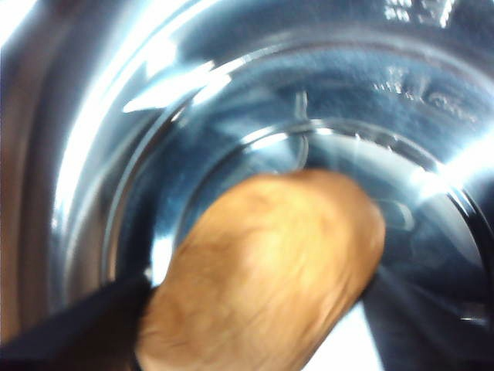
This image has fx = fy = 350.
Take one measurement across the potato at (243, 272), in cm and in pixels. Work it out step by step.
Actual size ≈ 4.8 cm
Edges: (189, 232), (327, 334)
Size in the image = sqrt((327 - 189)^2 + (334 - 232)^2) = 172 px
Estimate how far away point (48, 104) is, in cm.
12.4
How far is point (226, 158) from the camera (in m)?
0.153
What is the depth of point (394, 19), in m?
0.105
